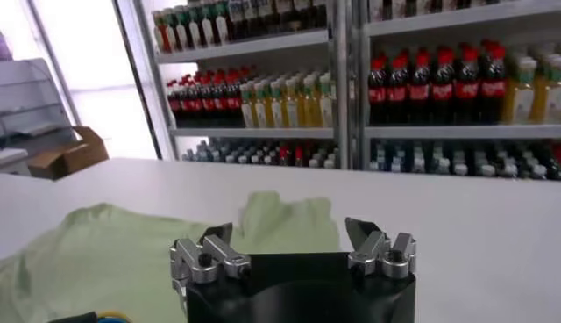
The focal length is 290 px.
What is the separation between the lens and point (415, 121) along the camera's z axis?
40.79 inches

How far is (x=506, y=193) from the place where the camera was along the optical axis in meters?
0.472

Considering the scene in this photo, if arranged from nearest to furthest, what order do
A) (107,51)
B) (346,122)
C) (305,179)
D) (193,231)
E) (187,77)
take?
(193,231), (305,179), (346,122), (187,77), (107,51)

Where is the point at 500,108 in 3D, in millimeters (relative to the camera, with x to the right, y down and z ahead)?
(705, -176, 922)

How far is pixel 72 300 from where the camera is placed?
38.0cm

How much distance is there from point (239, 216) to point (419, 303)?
1.038 feet

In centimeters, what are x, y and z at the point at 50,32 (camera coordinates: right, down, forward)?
(-204.0, -113.4, 248.9)

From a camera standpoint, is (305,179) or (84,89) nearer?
(305,179)

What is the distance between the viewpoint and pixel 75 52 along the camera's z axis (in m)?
2.463

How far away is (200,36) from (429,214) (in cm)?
120.5

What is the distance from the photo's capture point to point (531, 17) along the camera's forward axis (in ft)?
3.362

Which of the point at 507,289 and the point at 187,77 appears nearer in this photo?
the point at 507,289

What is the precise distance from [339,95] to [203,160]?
827 mm

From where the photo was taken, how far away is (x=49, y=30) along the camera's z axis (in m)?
2.479

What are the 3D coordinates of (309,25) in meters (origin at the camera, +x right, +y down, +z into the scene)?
(0.101, -0.525, 1.098)

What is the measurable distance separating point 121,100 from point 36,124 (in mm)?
972

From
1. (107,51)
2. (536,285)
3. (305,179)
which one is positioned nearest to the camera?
(536,285)

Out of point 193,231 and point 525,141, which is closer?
point 193,231

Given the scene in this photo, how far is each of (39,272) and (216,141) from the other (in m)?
1.284

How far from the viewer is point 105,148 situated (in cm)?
262.9

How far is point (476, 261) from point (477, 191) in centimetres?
18.1

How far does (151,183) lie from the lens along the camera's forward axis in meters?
0.719

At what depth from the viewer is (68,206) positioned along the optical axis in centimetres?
65.3
